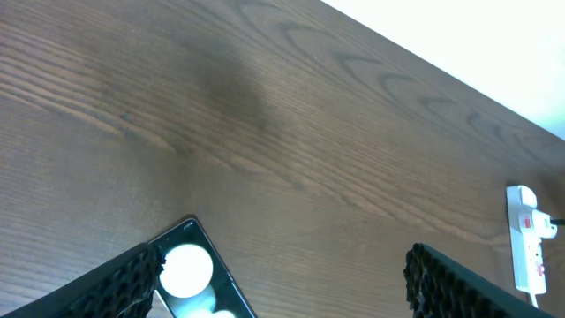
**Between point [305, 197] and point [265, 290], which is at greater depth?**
point [305, 197]

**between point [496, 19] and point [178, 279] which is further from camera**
point [496, 19]

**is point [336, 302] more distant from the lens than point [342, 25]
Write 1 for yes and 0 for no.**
0

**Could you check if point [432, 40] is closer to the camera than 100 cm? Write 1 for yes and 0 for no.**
1

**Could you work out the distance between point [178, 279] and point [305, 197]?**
18.9 cm

